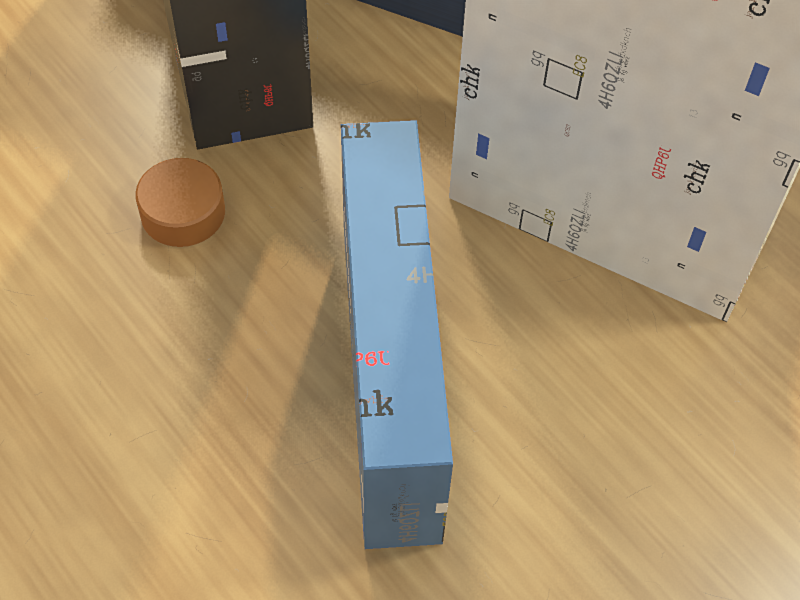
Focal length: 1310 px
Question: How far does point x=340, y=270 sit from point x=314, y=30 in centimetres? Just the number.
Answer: 16.5

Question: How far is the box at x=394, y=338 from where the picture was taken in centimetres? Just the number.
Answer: 54.2

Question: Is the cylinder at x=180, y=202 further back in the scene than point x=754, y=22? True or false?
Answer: True.

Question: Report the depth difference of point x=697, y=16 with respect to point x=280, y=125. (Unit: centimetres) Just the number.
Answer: -19.5

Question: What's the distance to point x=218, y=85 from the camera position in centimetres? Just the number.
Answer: 66.4

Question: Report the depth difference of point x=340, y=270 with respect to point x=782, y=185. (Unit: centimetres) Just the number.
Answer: 10.8

